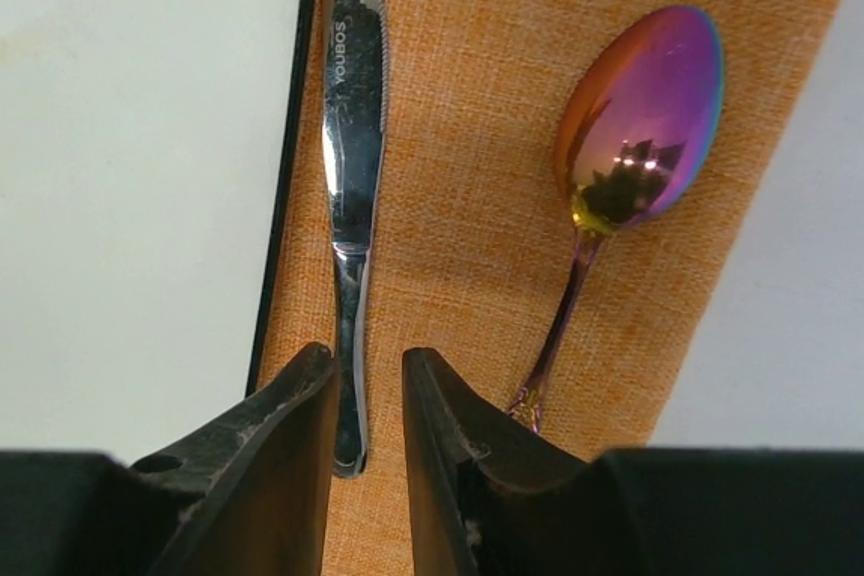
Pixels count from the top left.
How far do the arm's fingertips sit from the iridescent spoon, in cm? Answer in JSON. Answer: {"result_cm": 8.7}
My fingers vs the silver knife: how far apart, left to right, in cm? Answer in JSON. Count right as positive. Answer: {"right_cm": -0.3}
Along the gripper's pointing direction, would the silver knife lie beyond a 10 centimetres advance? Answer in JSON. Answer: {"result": false}
